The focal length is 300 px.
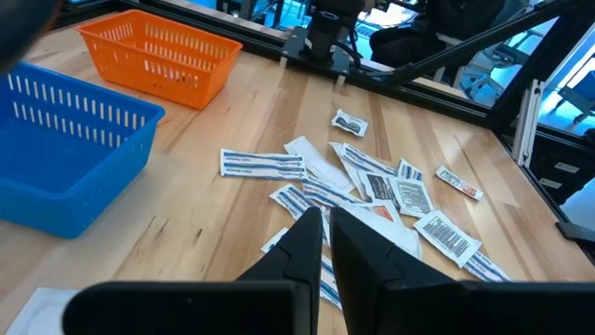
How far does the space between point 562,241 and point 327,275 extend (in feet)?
1.038

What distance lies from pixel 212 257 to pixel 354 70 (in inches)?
17.73

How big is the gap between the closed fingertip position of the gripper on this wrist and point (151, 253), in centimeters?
15.9

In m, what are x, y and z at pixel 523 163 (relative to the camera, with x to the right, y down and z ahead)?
(0.365, -0.012, 0.485)

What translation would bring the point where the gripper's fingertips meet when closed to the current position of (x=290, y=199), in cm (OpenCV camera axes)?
(-1.9, 0.9, 17.9)

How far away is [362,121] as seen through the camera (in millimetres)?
446

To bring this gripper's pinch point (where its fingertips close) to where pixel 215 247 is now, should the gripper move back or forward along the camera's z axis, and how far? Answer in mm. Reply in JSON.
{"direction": "forward", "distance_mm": 119}

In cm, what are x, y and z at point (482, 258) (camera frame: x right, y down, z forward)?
(18.2, 8.7, 29.6)

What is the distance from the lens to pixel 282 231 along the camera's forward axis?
0.258 metres

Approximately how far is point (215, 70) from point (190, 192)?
5.86 inches

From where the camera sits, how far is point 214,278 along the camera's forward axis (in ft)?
0.689

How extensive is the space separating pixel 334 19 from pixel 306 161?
286mm

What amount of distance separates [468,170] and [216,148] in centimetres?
34.6

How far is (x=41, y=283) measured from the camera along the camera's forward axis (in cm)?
17.9

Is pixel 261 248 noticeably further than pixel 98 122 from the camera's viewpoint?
No

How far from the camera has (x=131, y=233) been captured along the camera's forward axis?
0.220m

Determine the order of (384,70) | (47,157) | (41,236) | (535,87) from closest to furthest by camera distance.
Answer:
(41,236), (47,157), (535,87), (384,70)

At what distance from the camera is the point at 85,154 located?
26.0 centimetres

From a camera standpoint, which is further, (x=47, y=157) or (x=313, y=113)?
(x=313, y=113)

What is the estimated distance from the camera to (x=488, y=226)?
33.9cm

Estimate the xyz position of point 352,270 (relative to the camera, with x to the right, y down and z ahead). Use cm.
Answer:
(1.4, 2.6, 7.7)

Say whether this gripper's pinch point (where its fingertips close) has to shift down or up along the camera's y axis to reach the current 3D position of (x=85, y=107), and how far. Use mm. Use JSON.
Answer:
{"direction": "up", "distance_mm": 73}

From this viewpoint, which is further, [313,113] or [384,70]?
[384,70]

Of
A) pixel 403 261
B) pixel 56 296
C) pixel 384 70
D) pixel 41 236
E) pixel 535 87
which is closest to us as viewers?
pixel 403 261

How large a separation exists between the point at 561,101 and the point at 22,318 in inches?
180.43

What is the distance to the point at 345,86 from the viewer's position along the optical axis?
21.44 inches

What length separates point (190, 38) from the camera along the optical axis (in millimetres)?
424
